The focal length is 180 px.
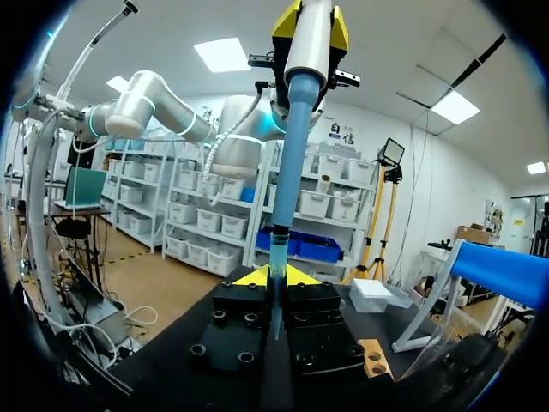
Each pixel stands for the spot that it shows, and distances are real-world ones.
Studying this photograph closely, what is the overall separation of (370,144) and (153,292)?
10.146ft

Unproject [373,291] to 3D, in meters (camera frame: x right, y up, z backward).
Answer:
(0.286, -0.271, -0.440)

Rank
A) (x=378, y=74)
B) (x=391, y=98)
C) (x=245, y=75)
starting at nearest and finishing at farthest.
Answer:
(x=378, y=74) → (x=391, y=98) → (x=245, y=75)

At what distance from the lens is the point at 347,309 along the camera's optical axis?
17.40 inches

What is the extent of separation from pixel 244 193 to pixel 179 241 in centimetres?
99.6

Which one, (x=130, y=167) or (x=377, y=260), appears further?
(x=130, y=167)

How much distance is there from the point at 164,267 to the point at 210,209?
3.389ft

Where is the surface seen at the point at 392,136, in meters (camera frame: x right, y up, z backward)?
(1.684, 0.958, -2.165)

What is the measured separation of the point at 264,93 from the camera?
240.5 centimetres

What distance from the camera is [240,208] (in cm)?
235.6

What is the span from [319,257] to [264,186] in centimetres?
90.3

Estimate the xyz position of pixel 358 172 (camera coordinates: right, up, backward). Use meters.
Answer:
(0.821, 0.298, -1.721)

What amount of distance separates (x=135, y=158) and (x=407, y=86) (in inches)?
175.51

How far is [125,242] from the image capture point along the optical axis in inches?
77.18

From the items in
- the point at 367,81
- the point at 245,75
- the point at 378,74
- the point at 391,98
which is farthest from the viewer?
the point at 245,75

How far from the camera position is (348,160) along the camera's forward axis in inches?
69.37

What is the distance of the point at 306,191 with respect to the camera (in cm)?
168.8

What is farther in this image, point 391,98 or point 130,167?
point 130,167

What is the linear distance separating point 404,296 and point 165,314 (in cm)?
155.0

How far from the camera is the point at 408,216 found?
82.41 inches

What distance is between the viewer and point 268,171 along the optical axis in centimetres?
184.4

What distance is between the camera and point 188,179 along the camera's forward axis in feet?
6.676
